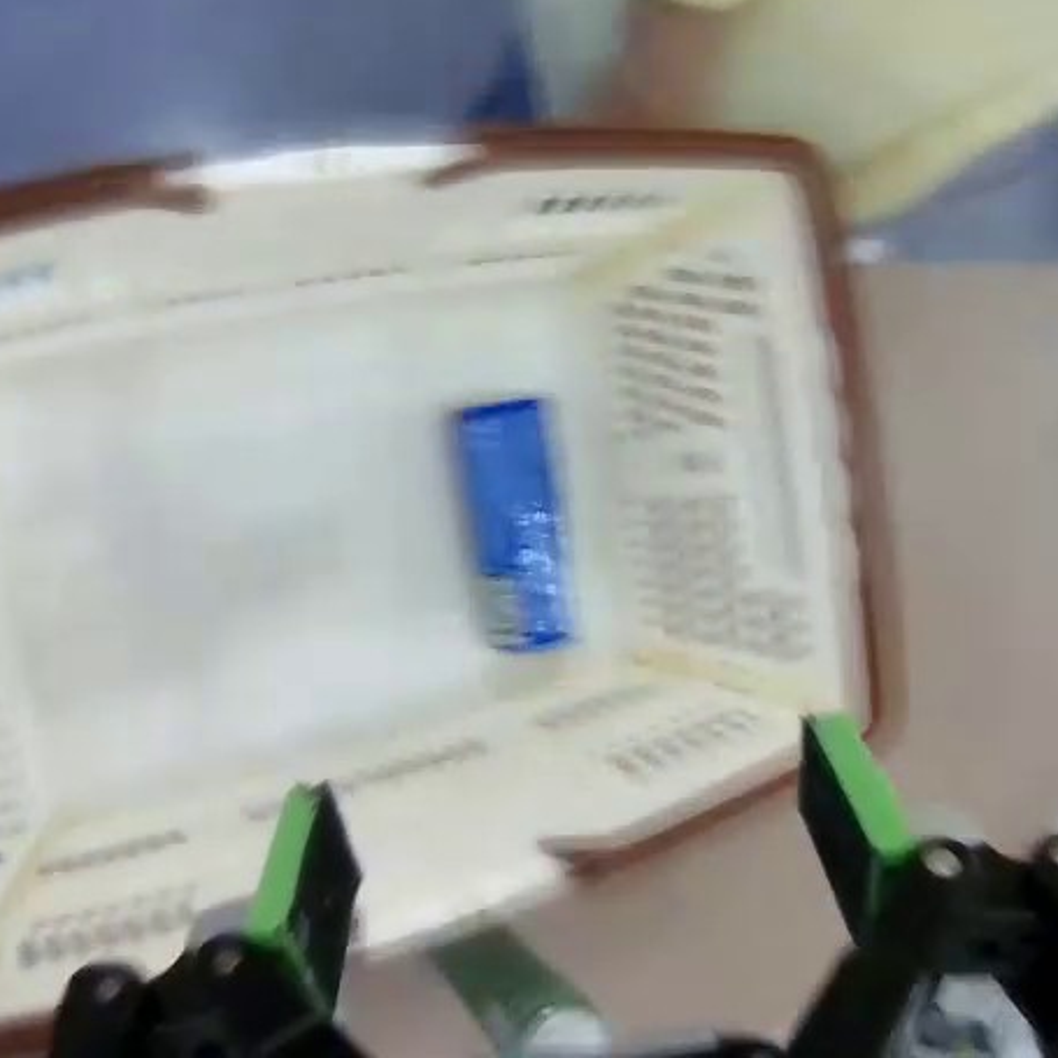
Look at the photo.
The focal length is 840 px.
A ruler laid along the blue-and-white can at (515,522) would read about six inches.
From the image, the width of the blue-and-white can at (515,522) is estimated at two inches.
Between the Shopping basket at (840,410) and the green-and-white can at (515,998), the distance is twelve inches.
The distance between the lens and the green-and-white can at (515,998) is fifteen inches.
The estimated depth of the Shopping basket at (840,410) from the camera is twelve inches.
